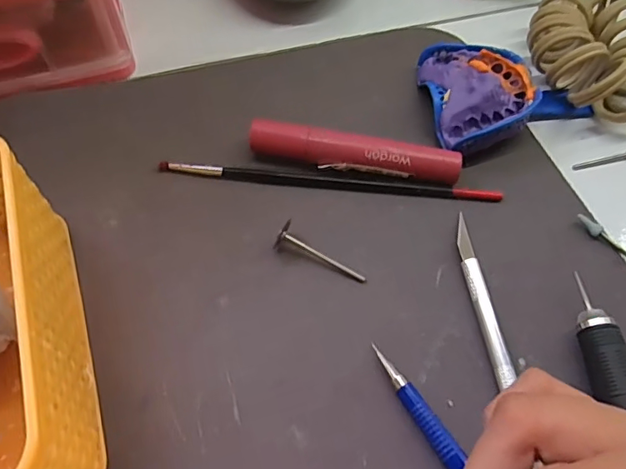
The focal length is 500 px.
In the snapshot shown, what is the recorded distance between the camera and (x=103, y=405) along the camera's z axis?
205 mm

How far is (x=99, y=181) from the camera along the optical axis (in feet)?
0.835

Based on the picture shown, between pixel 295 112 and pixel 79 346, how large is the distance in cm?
15.8

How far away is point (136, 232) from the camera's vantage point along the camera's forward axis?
0.786 feet

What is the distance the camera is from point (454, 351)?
21.3 centimetres

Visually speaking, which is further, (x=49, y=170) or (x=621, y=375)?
(x=49, y=170)

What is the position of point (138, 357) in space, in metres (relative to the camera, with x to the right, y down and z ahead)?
(-0.070, 0.049, 0.213)

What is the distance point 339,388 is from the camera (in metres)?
0.208

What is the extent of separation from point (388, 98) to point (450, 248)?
100mm

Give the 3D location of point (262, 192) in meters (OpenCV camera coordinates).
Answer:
(-0.025, -0.022, 0.252)

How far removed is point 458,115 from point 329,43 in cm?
10.5

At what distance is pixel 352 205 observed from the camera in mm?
249

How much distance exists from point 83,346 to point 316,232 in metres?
0.106

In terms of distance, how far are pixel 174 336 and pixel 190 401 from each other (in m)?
0.027

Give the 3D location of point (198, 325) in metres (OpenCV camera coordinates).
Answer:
(-0.048, 0.037, 0.220)

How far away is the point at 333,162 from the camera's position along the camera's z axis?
25.1 centimetres

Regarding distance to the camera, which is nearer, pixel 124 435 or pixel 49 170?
pixel 124 435

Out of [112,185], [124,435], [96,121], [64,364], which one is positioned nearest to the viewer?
[64,364]

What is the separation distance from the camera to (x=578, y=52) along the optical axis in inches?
10.11

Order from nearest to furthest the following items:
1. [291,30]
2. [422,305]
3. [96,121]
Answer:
[422,305]
[96,121]
[291,30]

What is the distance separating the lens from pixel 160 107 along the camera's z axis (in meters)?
0.285

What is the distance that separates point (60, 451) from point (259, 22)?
0.267 metres

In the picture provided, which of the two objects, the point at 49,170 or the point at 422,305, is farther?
the point at 49,170
